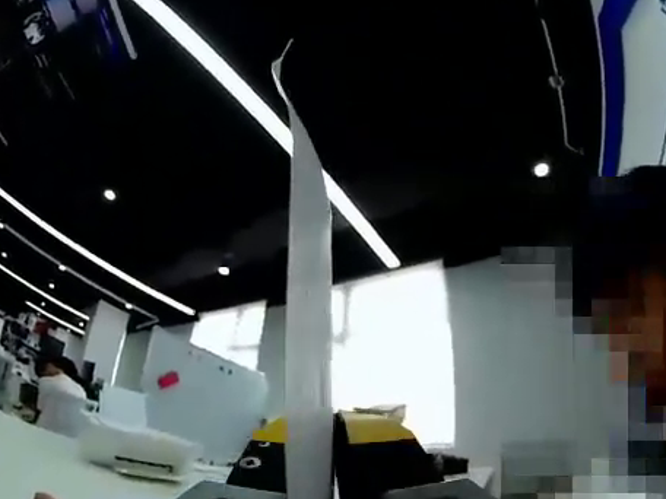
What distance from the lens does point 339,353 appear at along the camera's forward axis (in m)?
3.242

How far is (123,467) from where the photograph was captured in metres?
0.594

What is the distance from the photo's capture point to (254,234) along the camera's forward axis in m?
3.382

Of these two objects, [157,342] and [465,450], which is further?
[465,450]

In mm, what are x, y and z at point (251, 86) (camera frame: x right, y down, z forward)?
(-460, -952, 1569)

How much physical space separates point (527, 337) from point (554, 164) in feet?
5.220

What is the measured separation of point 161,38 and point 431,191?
264.0cm

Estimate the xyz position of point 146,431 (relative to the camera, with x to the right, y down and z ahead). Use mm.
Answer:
(-650, 624, 788)

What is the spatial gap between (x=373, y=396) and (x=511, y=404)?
133.8 centimetres

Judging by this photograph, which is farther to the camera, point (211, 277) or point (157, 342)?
point (211, 277)

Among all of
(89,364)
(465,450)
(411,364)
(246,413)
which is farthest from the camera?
(89,364)

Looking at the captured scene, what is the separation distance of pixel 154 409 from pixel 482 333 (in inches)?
102.66

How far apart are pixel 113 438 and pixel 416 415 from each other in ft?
8.066

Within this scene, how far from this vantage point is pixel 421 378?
259.0 cm

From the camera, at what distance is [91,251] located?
3.276 metres

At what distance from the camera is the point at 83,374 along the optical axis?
12.441ft

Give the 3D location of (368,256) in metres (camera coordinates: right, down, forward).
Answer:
(0.419, 0.075, 3.595)

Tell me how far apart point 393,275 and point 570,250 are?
6.551 ft

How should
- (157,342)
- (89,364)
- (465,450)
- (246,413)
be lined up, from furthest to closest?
(89,364)
(465,450)
(246,413)
(157,342)

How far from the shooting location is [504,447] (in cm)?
180.0

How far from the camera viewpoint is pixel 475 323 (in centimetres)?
260.1

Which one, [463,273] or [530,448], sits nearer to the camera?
[530,448]

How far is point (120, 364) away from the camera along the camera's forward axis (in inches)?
192.63
